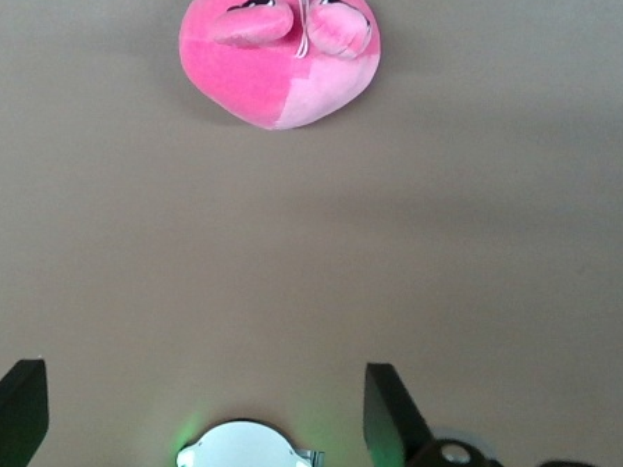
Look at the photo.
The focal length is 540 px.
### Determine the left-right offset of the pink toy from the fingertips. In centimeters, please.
Best guess: 4.2 cm right.

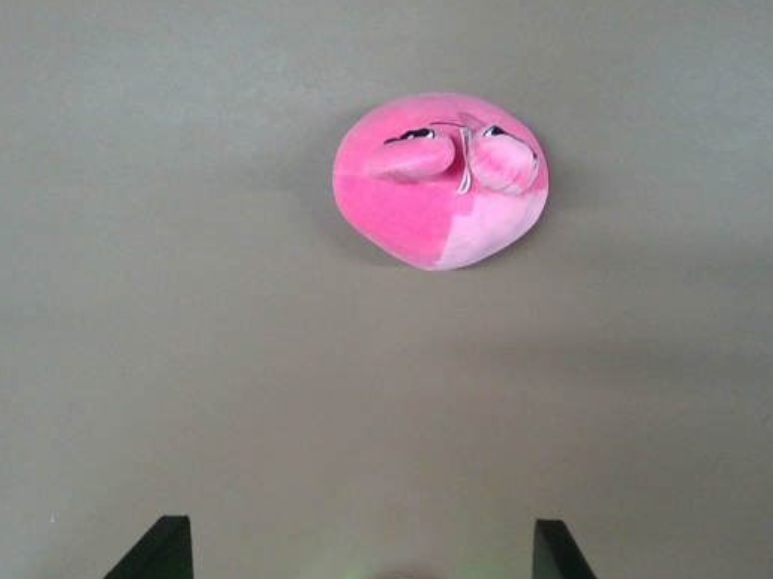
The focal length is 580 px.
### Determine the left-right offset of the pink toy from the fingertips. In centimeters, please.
Best guess: 4.0 cm right.

